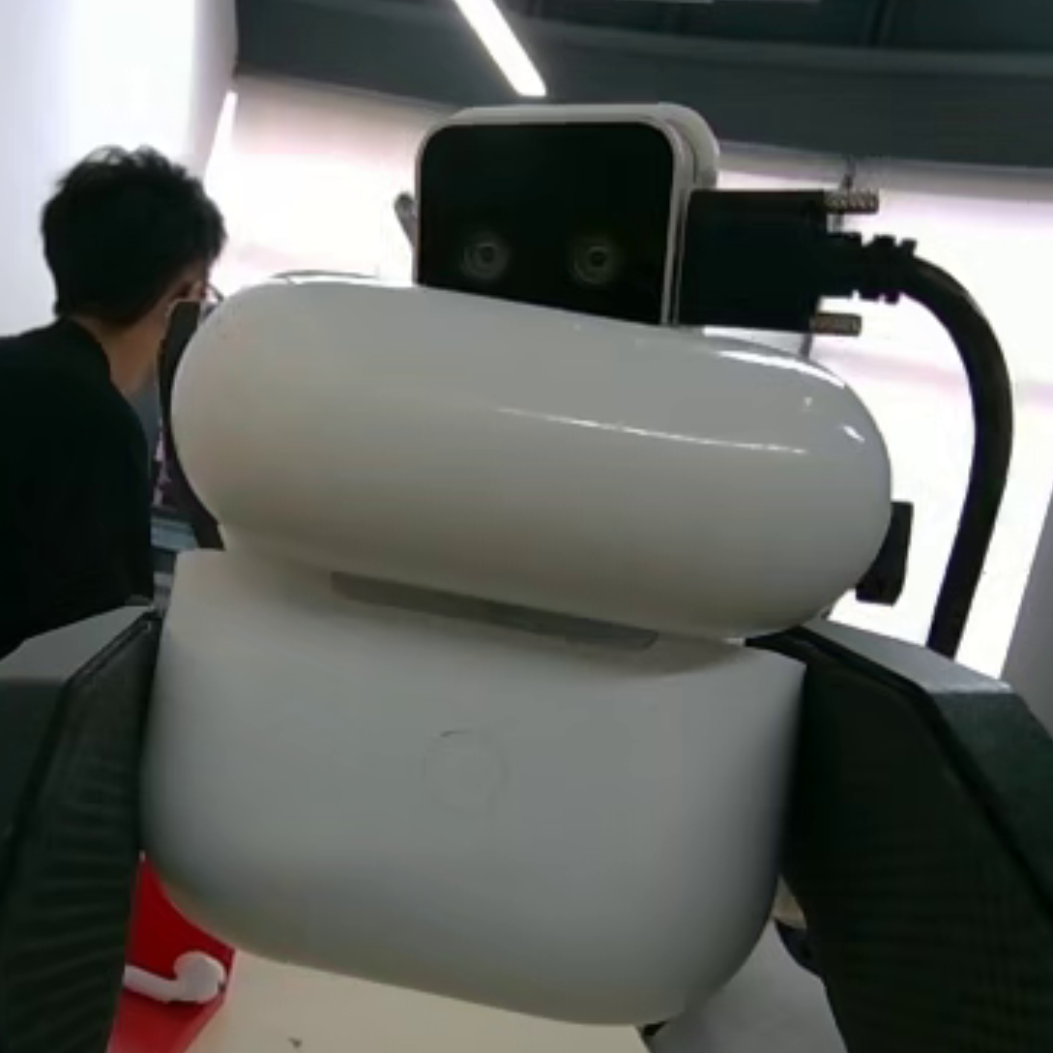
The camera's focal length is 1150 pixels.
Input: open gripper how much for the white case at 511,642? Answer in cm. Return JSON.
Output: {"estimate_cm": 4.9}
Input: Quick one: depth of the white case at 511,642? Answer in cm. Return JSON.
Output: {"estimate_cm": 8.6}
